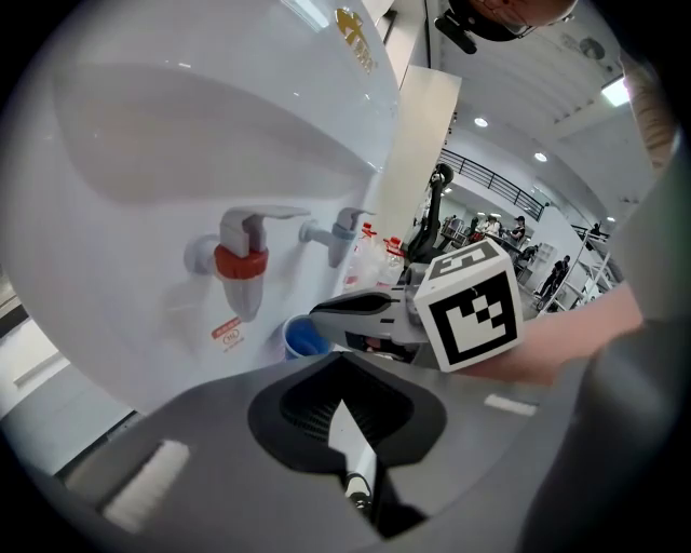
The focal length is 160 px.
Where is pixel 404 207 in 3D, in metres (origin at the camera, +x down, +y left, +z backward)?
(-0.489, -0.455, -1.104)

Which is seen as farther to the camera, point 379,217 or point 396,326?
point 379,217

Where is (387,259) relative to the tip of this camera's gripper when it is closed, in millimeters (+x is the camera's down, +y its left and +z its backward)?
(-142, -260, -843)

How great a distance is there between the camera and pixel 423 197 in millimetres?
1059

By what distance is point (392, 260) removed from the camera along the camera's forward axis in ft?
3.102

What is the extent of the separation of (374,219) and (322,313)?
118.4 centimetres

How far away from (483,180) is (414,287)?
25.728ft

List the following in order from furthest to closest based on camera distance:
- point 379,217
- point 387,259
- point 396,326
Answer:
1. point 379,217
2. point 387,259
3. point 396,326

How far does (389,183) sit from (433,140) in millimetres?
441

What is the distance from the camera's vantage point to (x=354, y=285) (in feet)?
3.435

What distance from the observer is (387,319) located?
14.5cm

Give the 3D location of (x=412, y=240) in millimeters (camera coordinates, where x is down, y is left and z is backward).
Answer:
(-307, -632, -1374)

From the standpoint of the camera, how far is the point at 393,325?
0.447 feet

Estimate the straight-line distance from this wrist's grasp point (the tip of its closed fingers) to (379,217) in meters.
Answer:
1.234

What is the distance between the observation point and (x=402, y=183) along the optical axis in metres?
1.045

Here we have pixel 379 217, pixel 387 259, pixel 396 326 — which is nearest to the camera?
pixel 396 326

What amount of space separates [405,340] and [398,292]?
0.220 ft

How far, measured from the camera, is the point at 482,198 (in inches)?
188.57

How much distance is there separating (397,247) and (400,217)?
0.310 meters

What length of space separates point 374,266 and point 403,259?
0.186 m

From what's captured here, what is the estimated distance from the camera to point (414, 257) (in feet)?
4.193

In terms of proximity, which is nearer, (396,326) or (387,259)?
(396,326)

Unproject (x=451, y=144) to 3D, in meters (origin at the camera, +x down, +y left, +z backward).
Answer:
(-4.968, -4.170, -4.520)

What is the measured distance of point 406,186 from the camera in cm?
104.3
